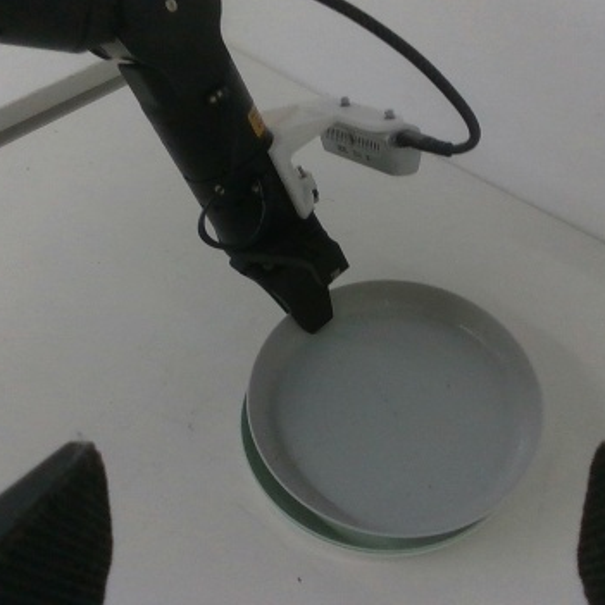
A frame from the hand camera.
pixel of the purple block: Purple block not found.
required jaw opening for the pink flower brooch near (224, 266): Not visible.
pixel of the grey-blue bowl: (402, 407)
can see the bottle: No.
